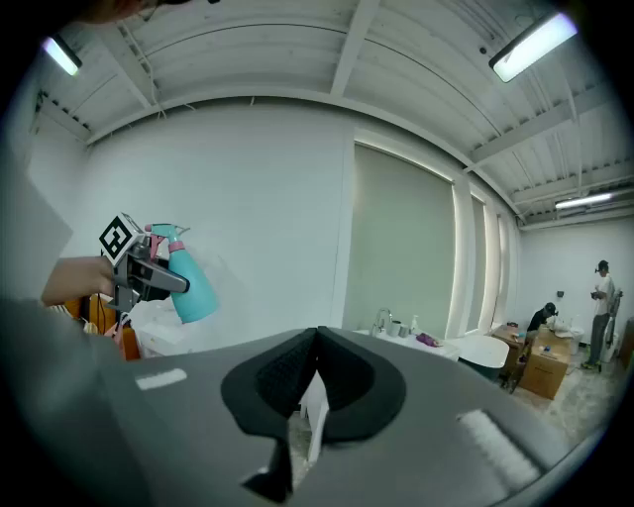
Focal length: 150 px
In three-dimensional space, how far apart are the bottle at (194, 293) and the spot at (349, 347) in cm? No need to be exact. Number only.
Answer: 24
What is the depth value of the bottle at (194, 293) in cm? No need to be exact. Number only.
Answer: 20
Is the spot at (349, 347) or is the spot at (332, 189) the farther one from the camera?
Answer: spot at (332, 189)
